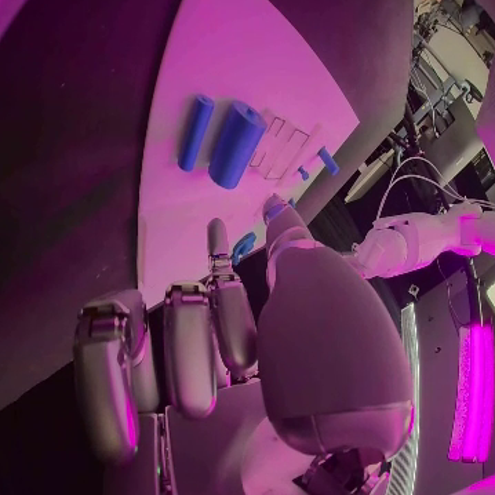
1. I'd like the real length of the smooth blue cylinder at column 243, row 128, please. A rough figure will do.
Approximately 61 mm.
